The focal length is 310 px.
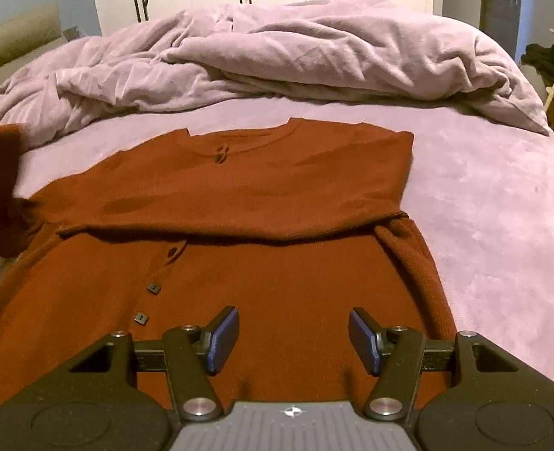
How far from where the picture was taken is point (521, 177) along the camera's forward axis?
0.32 metres

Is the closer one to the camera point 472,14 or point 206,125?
point 206,125

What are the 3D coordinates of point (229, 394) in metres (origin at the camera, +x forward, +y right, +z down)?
(0.179, -0.032, 0.106)

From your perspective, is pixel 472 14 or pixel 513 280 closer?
pixel 513 280

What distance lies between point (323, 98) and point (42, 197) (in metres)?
0.53

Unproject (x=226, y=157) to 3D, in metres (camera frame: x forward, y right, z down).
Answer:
(0.414, -0.068, -0.091)

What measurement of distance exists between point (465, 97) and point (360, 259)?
17.35 inches

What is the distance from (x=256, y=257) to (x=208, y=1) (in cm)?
224.7

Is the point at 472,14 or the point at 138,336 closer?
the point at 138,336

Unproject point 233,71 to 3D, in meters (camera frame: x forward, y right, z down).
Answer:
(0.595, -0.092, -0.317)

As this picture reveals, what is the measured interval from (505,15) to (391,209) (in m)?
3.46

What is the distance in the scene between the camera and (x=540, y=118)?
40.0 cm

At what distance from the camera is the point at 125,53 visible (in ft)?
2.69

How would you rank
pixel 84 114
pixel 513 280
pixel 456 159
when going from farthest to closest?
pixel 84 114, pixel 456 159, pixel 513 280

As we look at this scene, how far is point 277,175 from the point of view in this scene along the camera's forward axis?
359mm

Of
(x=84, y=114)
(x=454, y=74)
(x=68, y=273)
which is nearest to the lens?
(x=68, y=273)

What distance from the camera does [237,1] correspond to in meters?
1.76

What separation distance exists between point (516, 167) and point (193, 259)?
0.42 m

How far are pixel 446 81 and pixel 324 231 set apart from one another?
1.306 feet

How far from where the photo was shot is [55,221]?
35.9 cm

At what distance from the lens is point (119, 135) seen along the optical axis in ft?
1.92

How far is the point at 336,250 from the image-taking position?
266 mm

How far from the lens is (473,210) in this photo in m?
0.29
